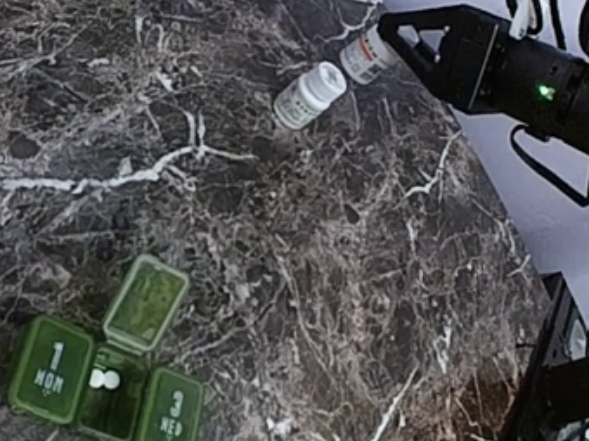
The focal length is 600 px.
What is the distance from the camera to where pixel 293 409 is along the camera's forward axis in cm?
33.0

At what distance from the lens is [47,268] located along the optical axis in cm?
25.5

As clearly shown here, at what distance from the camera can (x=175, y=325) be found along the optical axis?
0.294 metres

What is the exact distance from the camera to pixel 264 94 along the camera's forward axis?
42.1 cm

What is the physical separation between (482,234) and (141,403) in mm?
445

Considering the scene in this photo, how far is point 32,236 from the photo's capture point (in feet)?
0.836

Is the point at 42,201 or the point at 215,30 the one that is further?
the point at 215,30

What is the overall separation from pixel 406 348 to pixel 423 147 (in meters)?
0.218

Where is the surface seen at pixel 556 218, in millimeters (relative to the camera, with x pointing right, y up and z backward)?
(340, -1, -720)

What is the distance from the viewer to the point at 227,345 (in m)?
0.314

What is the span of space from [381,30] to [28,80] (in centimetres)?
25.8

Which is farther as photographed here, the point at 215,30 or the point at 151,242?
the point at 215,30

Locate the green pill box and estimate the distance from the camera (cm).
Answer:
(56, 372), 21.6 cm

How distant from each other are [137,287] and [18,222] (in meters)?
0.065

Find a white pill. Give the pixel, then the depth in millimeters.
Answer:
(110,379), 252 millimeters

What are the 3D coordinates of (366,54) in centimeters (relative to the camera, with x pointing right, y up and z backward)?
(5.7, 12.5, -43.9)

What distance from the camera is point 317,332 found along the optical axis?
1.205ft

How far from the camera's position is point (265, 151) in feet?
1.303

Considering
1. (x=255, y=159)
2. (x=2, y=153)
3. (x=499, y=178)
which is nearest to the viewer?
(x=2, y=153)
